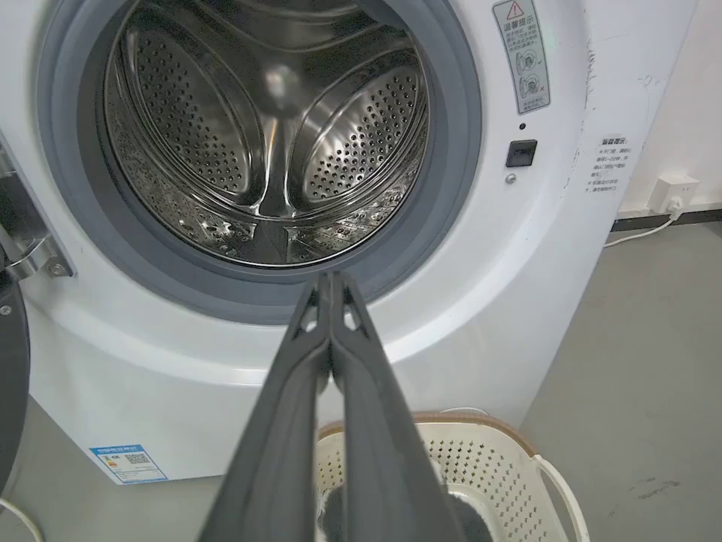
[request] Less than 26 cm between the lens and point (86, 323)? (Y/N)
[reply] N
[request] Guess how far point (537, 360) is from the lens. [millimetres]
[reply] 453
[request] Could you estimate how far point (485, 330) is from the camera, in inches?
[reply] 16.0
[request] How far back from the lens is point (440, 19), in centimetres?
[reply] 23.7
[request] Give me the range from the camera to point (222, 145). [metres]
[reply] 0.625
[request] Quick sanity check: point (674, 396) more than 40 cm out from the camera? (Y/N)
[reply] Y
